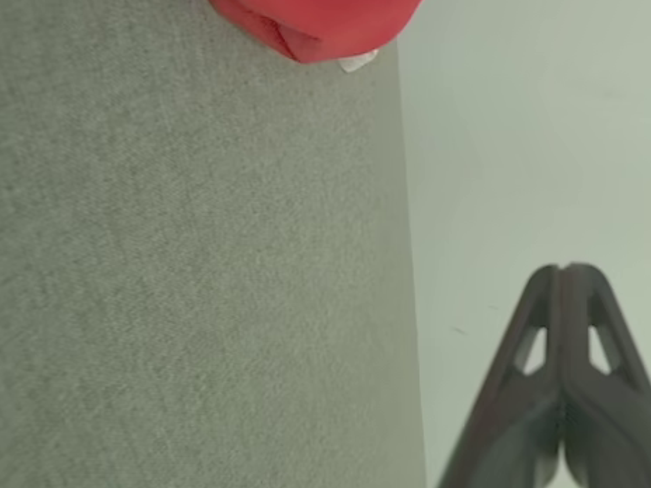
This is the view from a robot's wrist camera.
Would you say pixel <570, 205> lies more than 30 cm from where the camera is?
yes

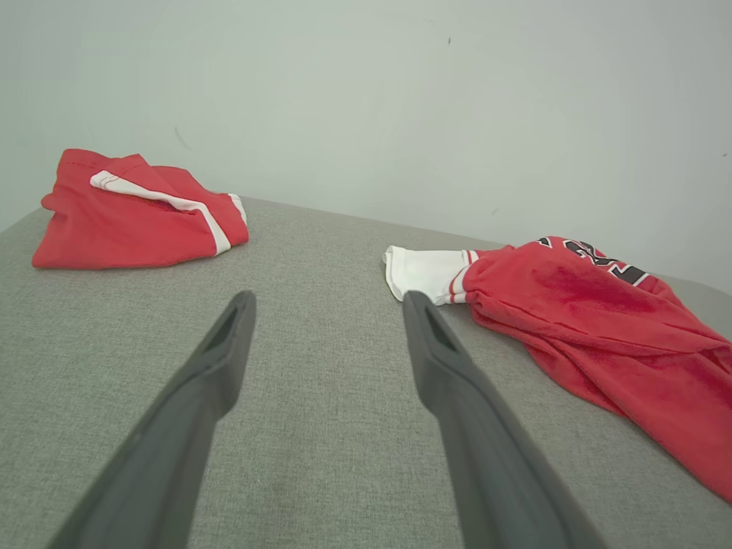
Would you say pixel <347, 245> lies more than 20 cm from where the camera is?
yes

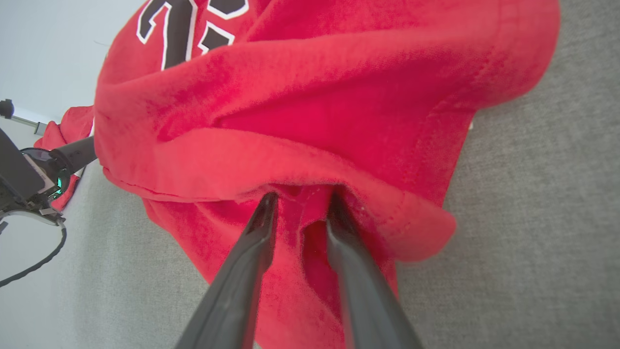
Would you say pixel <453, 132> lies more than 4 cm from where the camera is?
yes

